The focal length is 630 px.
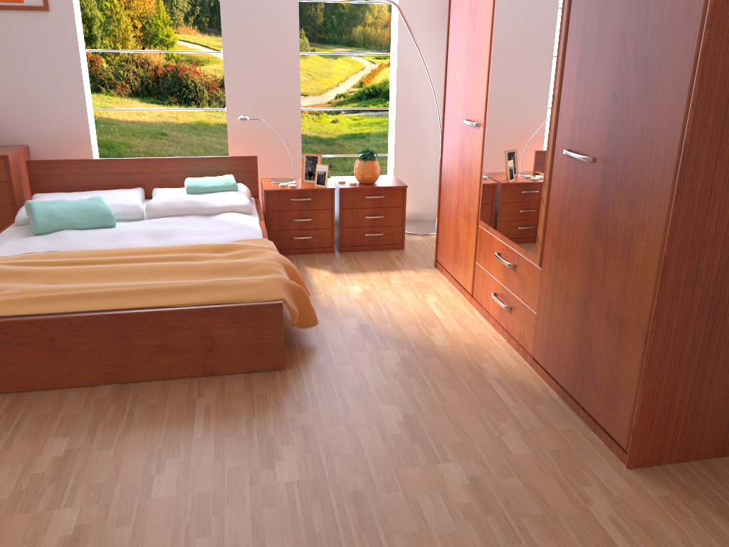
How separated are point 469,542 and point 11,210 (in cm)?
346

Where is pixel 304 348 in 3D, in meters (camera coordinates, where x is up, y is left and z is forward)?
(-0.33, 0.26, 2.77)

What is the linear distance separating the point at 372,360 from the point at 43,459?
1.27m

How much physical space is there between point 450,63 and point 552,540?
2.49 meters

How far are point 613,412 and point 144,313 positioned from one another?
1702 millimetres

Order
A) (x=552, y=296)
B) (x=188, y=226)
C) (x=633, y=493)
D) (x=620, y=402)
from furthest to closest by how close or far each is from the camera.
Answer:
(x=188, y=226) > (x=552, y=296) > (x=620, y=402) > (x=633, y=493)

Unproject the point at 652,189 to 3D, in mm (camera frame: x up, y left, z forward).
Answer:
(242, -825, 1808)

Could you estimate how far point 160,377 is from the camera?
2.48 m

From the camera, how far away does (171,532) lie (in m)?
1.71

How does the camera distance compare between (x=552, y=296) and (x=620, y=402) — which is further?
(x=552, y=296)

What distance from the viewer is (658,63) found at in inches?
68.9

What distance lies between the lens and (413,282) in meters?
3.58

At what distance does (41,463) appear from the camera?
199 cm

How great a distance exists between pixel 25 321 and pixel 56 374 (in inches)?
9.3

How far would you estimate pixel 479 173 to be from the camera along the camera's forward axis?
3072mm

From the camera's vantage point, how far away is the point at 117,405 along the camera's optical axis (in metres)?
2.31

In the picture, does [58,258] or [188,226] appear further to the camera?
[188,226]

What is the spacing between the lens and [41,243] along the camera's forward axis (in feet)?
10.3

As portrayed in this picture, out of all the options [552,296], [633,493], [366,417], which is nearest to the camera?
[633,493]

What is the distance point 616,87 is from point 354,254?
7.58ft

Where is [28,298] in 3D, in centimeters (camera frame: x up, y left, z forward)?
(-10, 128, 241)

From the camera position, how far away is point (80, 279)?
8.59 ft
